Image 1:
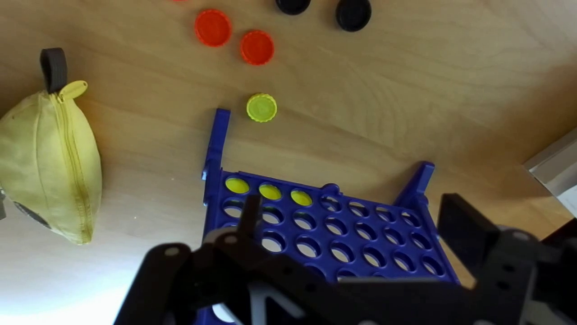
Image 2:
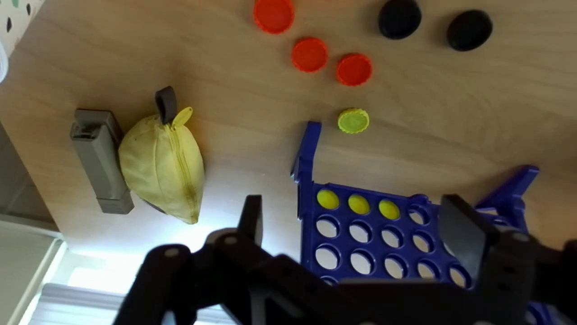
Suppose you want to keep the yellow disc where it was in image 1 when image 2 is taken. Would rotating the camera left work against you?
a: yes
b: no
a
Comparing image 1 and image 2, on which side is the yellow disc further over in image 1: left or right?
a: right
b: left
b
